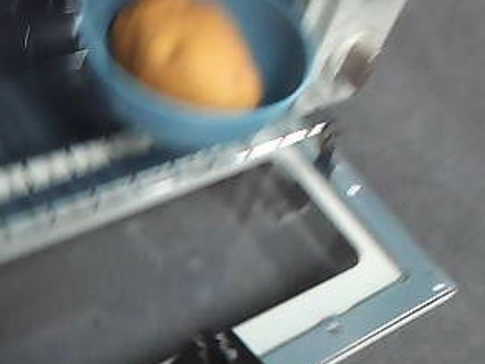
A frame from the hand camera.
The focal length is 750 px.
Input: Would the potato go between two walls 6 cm apart?
Output: nope
Input: Straight-line distance, the oven located at (25,252) to the potato located at (176,37)? Tell me briefly.
Output: ~15.5 cm
Input: Checking: how far is the potato from my camera right now? Tell me briefly.
Output: Roughly 38.0 cm.
